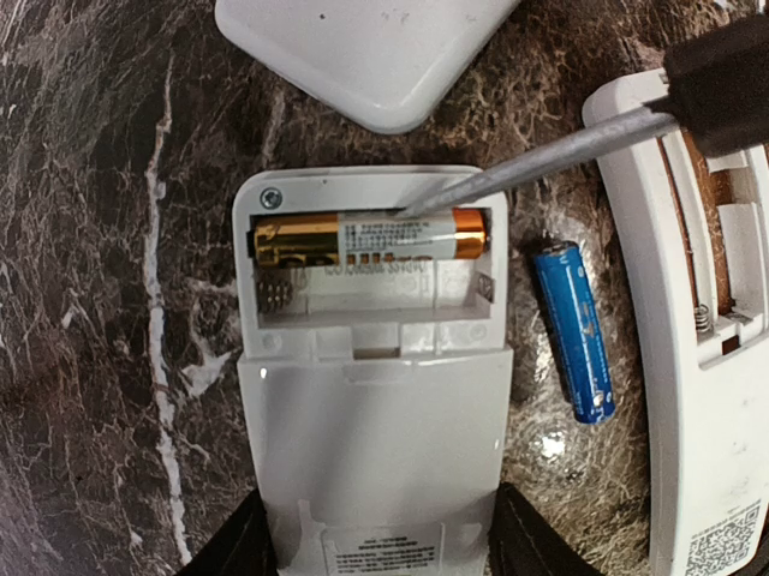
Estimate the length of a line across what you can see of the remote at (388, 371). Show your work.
Real size ≈ 5.3 cm
Endpoints: (240, 377), (511, 367)
Size in pixels = √((511 - 240)² + (377 - 367)²) = 271 px
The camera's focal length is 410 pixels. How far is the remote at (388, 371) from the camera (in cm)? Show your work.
Distance = focal length · real size / size in pixels = 410 · 5.3 / 271 = 8.0 cm
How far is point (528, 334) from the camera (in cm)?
9.0
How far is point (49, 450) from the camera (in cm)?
12.6
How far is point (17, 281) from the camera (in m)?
0.111
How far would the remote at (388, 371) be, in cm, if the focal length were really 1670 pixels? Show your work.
Distance = focal length · real size / size in pixels = 1670 · 5.3 / 271 = 32.7 cm
